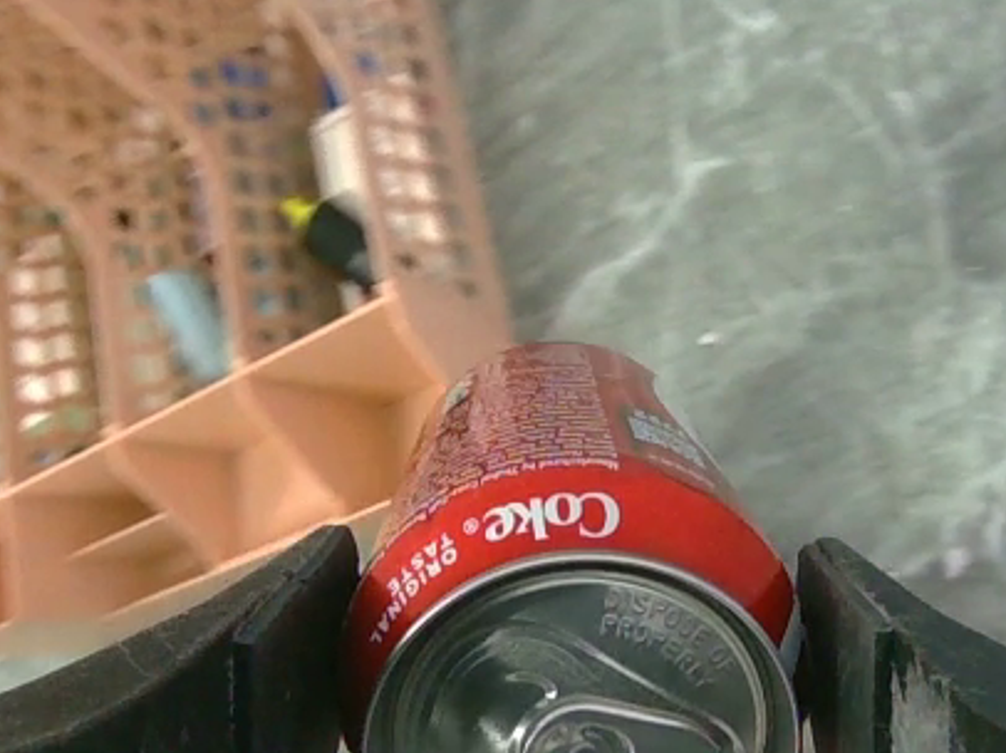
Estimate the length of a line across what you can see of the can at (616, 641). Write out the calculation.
Physical span ~ 5.7 cm
Opposite edges: (343, 641), (796, 641)
Apparent span = 796 - 343 = 453 px
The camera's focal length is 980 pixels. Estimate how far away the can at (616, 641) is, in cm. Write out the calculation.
Depth = focal length * physical span / apparent span = 980 * 5.7 / 453 = 12.3 cm
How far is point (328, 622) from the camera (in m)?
0.125
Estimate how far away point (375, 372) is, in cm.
43.4
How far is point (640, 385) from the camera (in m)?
0.165
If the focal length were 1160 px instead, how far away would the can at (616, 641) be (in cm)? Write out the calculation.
Depth = focal length * physical span / apparent span = 1160 * 5.7 / 453 = 14.6 cm
